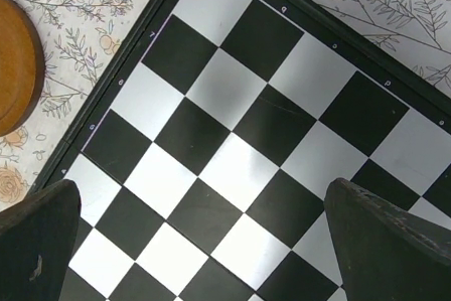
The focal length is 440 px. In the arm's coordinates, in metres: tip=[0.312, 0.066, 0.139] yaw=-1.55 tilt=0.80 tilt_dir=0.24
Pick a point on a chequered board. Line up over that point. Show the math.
Chequered board: pixel (257, 140)
Spot straight below the gripper: (247, 146)
Offset right in the image ≈ 0.006 m
Offset up in the image ≈ 0.004 m
Image right, in the arm's axes = (cos(yaw), sin(yaw)) = (cos(-1.55), sin(-1.55)) = (0.021, -1.000)
Image up, in the arm's axes = (-sin(yaw), cos(yaw)) = (1.000, 0.021)
Move = offset right × image right + offset up × image up = 0.006 × (0.021, -1.000) + 0.004 × (1.000, 0.021) = (0.004, -0.006) m
New position = tip + move = (0.312, 0.066) + (0.004, -0.006) = (0.316, 0.060) m
Length of the move = √(0.004² + (-0.006)²) = 0.007 m
Already lined up (within 0.02 m)? 0.007 < 0.02, so yes
